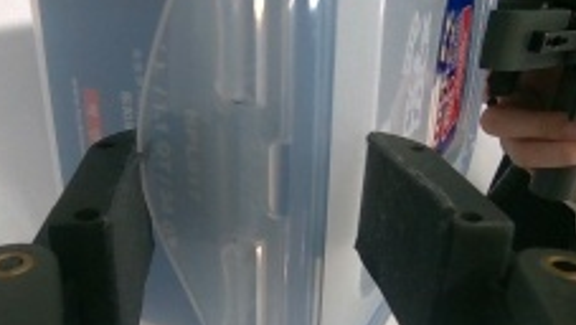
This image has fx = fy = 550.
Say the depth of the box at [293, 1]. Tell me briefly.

The box at [293, 1] lies at roughly 0.085 m from the camera.

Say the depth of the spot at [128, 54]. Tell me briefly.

The spot at [128, 54] lies at roughly 0.096 m from the camera.

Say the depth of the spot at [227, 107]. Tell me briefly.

The spot at [227, 107] lies at roughly 0.090 m from the camera.

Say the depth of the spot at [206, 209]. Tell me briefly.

The spot at [206, 209] lies at roughly 0.095 m from the camera.

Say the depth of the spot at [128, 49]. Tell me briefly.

The spot at [128, 49] lies at roughly 0.096 m from the camera.

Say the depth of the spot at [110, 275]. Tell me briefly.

The spot at [110, 275] lies at roughly 0.074 m from the camera.

